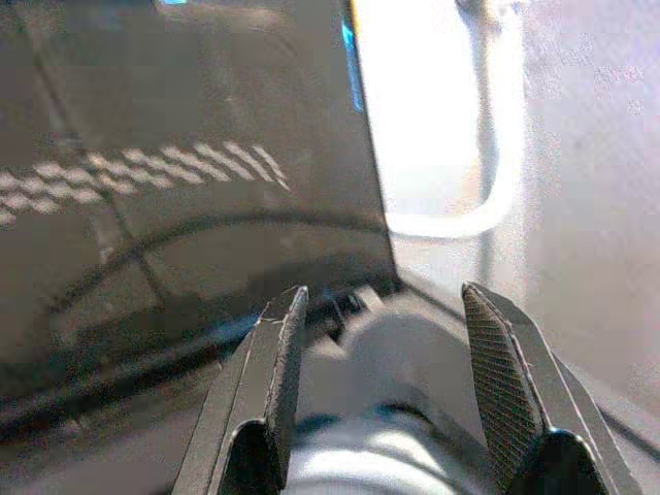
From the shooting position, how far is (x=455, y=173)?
0.57 m

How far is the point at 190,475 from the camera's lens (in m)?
0.06

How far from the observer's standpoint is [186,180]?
0.28m

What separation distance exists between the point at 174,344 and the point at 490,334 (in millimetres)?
270

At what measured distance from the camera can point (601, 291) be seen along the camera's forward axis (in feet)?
1.92

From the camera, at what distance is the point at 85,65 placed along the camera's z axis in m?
0.25

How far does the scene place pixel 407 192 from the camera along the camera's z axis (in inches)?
21.41

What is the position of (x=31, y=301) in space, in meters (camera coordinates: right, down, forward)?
(-0.194, 0.036, 0.263)

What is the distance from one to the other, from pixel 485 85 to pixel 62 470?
59.8 cm

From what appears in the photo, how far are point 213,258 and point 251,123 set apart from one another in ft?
0.33

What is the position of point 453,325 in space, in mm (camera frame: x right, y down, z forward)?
(88, 59, 307)

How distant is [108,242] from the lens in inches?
10.74

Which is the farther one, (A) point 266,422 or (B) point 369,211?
(B) point 369,211

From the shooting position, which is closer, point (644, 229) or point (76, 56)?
point (76, 56)

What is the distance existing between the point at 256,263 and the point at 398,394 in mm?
168

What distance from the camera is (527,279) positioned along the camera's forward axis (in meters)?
0.67

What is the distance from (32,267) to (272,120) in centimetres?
18.3

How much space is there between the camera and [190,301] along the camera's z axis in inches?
11.96

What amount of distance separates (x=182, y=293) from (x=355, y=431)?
20.7cm

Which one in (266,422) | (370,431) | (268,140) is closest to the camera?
(266,422)

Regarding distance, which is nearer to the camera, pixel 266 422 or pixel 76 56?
pixel 266 422

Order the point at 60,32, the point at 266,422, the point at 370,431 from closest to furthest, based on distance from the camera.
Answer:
the point at 266,422
the point at 60,32
the point at 370,431

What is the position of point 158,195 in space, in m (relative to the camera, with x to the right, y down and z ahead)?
(-0.118, -0.033, 0.278)
